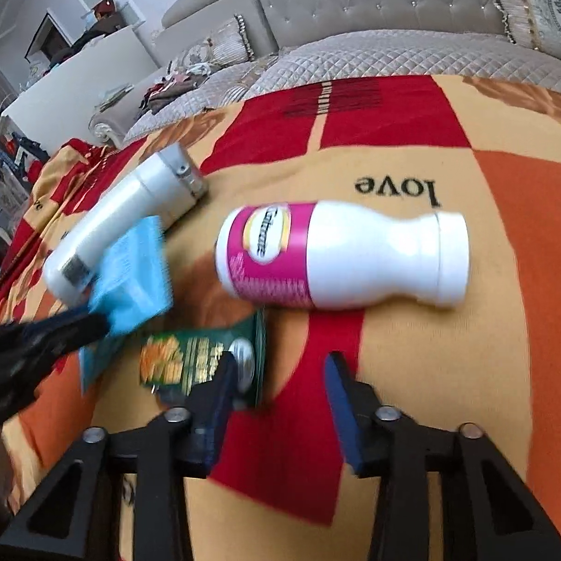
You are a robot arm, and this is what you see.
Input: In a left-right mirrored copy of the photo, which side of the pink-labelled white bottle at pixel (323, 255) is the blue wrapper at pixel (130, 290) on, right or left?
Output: right
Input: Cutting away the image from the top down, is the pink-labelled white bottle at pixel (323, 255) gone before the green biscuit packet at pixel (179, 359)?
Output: yes
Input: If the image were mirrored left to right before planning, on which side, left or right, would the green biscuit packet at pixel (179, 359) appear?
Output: right
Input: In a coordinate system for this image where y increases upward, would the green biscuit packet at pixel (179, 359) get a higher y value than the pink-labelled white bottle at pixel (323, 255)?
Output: no
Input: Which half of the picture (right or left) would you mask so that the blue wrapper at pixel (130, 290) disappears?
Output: left
